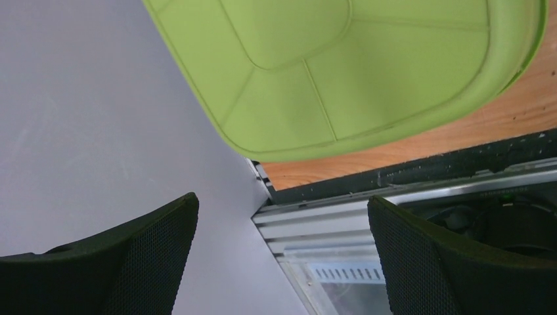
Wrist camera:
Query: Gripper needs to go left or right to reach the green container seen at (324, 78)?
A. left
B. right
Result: B
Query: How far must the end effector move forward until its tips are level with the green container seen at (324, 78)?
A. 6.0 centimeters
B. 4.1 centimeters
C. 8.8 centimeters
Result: C
